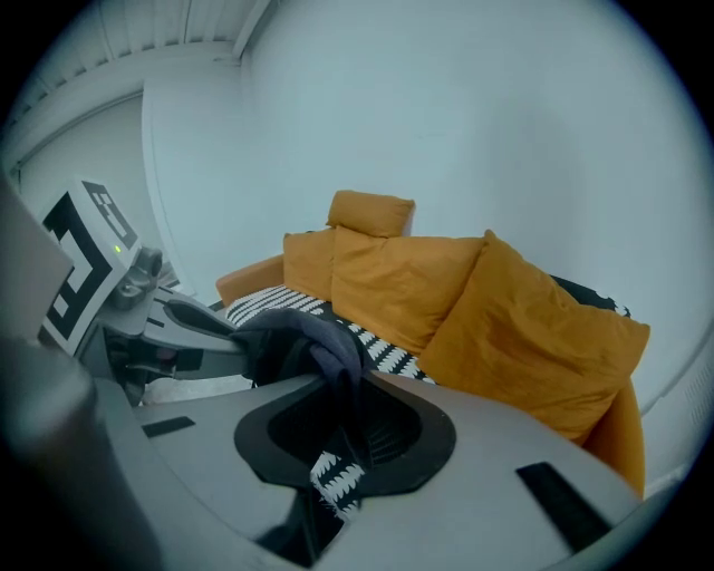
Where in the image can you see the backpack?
(308, 341)

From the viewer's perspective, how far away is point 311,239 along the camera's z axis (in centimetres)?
80.6

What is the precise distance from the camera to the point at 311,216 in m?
0.967

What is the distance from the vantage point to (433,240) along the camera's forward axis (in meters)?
0.436

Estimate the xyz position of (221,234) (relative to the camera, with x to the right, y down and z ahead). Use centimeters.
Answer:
(-125.5, -45.2, 126.2)

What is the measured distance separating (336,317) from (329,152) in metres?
0.795

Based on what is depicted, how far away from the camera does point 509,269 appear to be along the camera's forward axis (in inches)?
10.85

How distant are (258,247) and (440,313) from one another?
5.405 feet

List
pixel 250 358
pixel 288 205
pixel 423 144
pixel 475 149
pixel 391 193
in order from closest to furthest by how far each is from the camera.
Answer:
pixel 250 358
pixel 475 149
pixel 423 144
pixel 391 193
pixel 288 205

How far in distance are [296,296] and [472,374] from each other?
2.682 ft

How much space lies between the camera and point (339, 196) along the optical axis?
662mm

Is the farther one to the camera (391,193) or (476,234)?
(391,193)

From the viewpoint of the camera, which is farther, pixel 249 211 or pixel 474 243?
pixel 249 211

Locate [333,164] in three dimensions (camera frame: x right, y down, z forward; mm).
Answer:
(-122, -587, 718)

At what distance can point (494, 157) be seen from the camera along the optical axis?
0.323m

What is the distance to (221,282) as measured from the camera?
84.2cm

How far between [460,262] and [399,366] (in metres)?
0.334

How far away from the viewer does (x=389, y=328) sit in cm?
52.3
